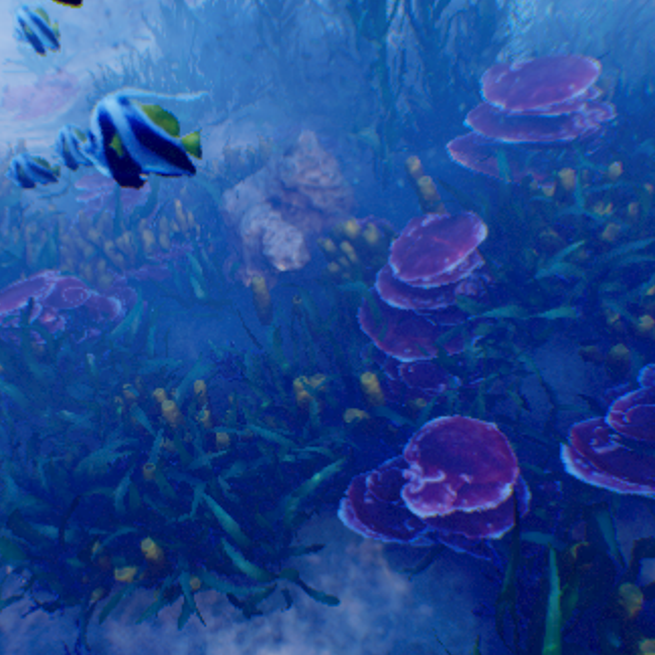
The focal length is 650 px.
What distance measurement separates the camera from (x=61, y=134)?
5925 mm

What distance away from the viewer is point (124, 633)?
497 cm

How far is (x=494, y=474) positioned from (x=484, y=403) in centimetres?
107

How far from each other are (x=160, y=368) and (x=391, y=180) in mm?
4236

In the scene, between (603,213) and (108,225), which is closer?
(603,213)

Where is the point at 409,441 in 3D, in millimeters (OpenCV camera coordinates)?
(617, 945, 5383)

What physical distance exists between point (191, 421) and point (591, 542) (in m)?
3.50

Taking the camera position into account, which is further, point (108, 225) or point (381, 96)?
point (108, 225)

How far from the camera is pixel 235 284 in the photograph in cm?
860

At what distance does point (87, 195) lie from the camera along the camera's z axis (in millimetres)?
9723

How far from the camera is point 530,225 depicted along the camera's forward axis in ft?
21.7

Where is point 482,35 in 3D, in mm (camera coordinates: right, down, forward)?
(1804, -3595, 9015)

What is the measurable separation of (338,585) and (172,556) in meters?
1.50

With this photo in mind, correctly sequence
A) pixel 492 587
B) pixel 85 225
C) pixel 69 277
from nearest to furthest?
pixel 492 587, pixel 69 277, pixel 85 225

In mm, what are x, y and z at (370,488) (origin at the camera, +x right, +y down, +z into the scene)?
(319, 1330, 5342)

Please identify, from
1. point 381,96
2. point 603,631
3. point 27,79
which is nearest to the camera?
point 603,631

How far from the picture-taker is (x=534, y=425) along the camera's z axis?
19.9 ft

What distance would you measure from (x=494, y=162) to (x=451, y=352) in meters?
2.37

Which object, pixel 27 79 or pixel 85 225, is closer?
pixel 85 225

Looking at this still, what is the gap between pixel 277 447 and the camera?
5.87m

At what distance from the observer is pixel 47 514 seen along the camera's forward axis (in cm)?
544

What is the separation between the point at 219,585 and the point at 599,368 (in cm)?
381

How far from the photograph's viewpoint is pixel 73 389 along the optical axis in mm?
6944
